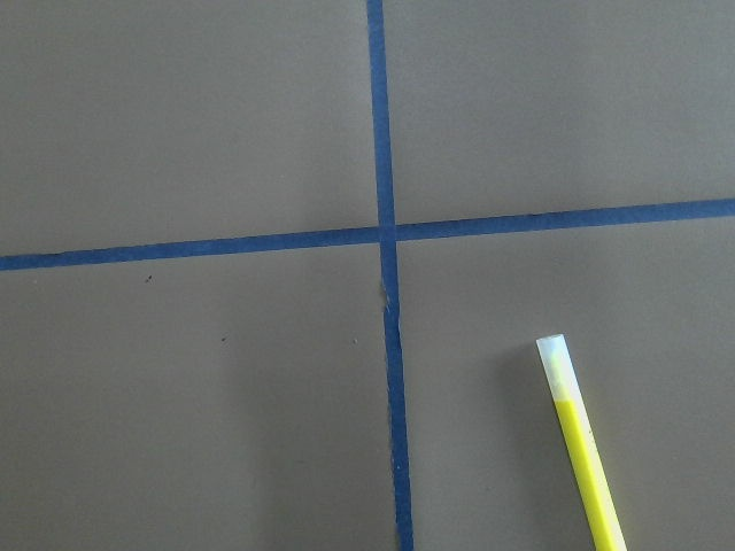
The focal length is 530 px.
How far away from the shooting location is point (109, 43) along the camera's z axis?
36.3 centimetres

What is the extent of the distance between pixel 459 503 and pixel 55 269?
0.307 metres

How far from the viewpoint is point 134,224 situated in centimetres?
35.5

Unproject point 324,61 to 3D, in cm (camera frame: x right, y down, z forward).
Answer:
(-2.9, -13.7, 34.2)

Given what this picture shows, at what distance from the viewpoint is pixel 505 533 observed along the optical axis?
1.034ft

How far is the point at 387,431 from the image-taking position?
1.072ft

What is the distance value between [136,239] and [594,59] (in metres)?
0.312

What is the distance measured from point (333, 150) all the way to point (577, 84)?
0.503 feet

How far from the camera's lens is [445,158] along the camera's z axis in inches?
12.94

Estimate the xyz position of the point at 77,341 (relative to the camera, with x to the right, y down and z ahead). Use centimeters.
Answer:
(-19.6, 4.6, 35.8)

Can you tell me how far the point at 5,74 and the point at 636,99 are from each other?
0.422m

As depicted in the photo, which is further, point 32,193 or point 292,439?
point 32,193

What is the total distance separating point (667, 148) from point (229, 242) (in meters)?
0.274

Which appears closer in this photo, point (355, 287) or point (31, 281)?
point (355, 287)

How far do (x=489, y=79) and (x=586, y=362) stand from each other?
180 millimetres

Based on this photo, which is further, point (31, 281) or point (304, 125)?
point (31, 281)

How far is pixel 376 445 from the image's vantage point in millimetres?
327

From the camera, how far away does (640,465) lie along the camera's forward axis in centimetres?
30.7

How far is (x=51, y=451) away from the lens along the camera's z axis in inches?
14.06

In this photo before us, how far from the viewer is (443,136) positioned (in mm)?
329

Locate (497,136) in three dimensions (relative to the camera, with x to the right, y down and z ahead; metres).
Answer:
(0.079, -0.084, 0.325)
